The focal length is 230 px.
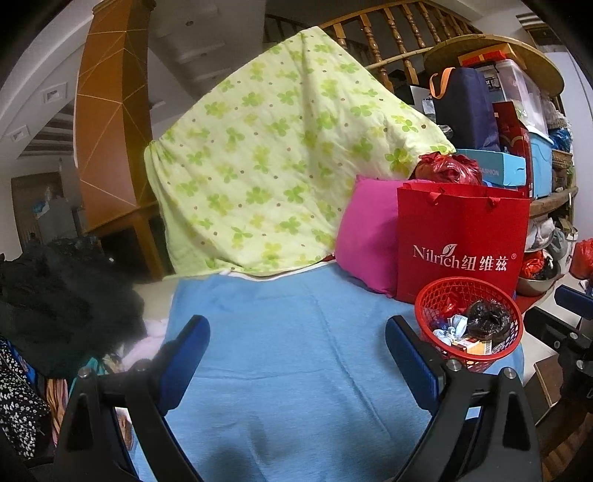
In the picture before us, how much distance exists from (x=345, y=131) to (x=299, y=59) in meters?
0.640

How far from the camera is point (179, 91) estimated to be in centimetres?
276.1

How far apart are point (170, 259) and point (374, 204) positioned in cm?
107.6

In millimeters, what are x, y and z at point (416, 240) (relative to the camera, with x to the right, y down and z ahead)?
(288, -33, 492)

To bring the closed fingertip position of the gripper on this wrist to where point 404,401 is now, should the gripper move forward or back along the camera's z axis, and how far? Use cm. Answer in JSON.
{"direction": "forward", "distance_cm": 18.6}

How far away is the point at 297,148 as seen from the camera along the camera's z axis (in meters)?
1.091

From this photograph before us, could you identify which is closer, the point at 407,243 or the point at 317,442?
the point at 317,442

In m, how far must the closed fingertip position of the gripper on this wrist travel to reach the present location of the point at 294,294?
0.656

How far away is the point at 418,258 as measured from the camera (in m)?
0.505

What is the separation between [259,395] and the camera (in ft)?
1.330

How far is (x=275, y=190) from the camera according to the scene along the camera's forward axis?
1.134 metres

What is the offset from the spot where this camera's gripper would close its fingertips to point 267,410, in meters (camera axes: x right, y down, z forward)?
(-0.056, 0.272, 0.235)

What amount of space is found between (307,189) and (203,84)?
365.1cm

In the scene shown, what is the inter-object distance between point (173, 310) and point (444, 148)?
1145mm

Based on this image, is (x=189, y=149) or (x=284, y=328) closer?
(x=284, y=328)

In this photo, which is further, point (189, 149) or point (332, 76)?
point (189, 149)

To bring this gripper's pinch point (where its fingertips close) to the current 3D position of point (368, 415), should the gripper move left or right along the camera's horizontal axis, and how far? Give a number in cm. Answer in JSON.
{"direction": "right", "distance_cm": 12.7}

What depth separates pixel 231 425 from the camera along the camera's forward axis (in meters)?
0.336

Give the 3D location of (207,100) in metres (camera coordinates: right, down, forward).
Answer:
(-0.493, -0.851, 0.979)

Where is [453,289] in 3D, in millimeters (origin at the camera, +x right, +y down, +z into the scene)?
(354, 80, 421)

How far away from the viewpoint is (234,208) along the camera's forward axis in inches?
43.52

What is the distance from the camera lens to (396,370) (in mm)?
391

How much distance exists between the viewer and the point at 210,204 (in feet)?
3.531

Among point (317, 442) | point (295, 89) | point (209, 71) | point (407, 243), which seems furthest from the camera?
point (209, 71)

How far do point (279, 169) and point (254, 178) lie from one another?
139 millimetres

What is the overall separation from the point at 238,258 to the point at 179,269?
40.9 centimetres

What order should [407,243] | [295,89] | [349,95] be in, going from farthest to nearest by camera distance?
[295,89] → [349,95] → [407,243]
